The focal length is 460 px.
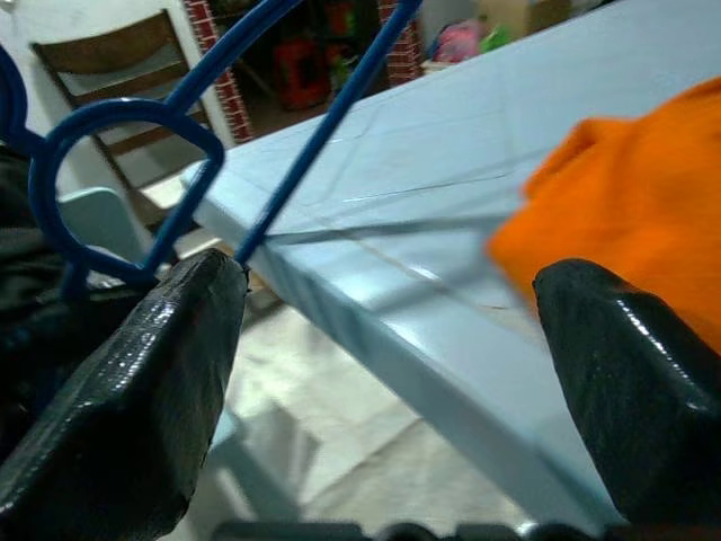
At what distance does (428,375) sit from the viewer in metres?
0.163

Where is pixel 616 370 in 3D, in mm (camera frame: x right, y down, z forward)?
(41, 16, 72)

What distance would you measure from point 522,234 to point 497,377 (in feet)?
0.194

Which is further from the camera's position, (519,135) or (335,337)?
(519,135)

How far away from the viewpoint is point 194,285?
7.8 centimetres

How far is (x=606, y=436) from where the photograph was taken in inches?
2.99

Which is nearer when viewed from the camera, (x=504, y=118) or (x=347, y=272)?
(x=347, y=272)

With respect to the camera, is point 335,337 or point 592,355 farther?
point 335,337

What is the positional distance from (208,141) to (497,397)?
165 mm

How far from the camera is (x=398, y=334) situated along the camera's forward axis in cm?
17.6

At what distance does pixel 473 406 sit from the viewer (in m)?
0.145

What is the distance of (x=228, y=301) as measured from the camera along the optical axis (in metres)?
0.090

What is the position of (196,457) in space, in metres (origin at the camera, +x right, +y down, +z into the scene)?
(-0.026, 0.031, 0.074)

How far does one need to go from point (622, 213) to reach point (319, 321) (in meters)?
0.141

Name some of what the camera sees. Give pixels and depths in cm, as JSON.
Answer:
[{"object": "orange shirt", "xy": [631, 215], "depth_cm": 14.8}]

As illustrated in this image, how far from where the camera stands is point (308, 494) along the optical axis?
3.110 ft

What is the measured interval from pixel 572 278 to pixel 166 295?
2.92 inches

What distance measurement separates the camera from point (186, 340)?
69mm
